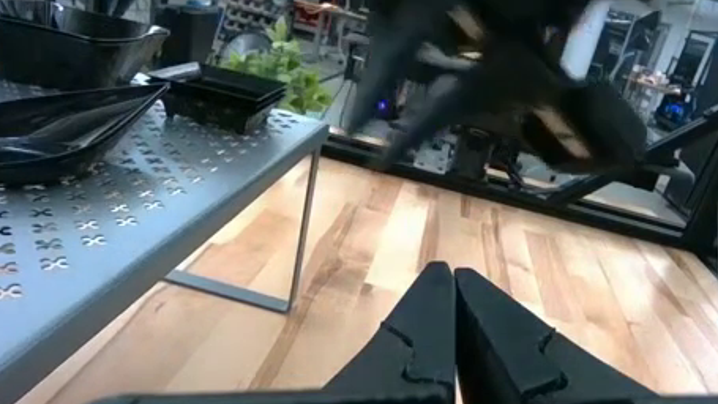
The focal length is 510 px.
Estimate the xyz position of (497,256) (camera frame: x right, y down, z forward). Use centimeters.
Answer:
(16.2, 6.3, 57.9)

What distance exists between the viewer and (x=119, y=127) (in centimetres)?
22.5

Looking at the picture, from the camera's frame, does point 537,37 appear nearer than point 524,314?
No

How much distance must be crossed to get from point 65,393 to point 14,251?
7.27 inches

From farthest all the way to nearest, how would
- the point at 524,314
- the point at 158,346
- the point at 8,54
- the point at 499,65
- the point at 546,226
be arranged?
1. the point at 546,226
2. the point at 158,346
3. the point at 8,54
4. the point at 499,65
5. the point at 524,314

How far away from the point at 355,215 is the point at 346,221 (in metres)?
0.026

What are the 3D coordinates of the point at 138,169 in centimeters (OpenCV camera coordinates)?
(-9.3, -1.4, 22.7)

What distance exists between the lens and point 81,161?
0.212 m

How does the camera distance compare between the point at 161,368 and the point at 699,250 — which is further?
the point at 699,250

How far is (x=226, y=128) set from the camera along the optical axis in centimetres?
29.9

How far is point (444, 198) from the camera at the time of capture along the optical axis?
2.355 feet

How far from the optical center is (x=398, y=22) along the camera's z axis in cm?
21.9

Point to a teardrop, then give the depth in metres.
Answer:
[37, 133], 0.207 metres

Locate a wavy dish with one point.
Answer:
(52,37)

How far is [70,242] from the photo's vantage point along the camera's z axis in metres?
0.167

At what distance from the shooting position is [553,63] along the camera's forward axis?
0.209 m

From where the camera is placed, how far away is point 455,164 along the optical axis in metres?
0.771

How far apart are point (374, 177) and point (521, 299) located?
30.4 centimetres

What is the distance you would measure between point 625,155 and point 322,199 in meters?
0.437

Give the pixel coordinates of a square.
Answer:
[226,92]
